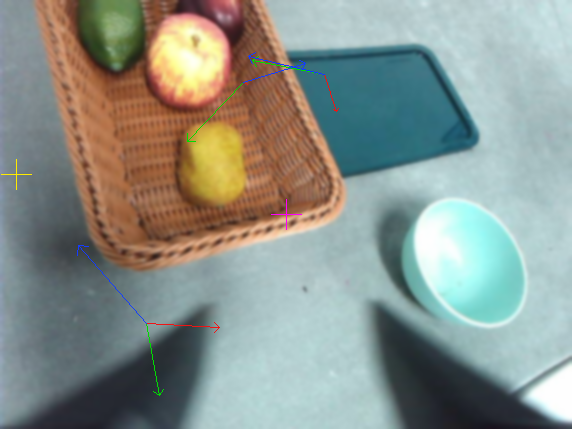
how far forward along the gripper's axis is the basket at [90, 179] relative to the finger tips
16.0 centimetres along the approach axis.
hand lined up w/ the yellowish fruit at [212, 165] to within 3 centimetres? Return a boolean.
False
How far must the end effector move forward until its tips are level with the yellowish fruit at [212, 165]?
Approx. 20.4 centimetres.
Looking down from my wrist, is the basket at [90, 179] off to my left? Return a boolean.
True
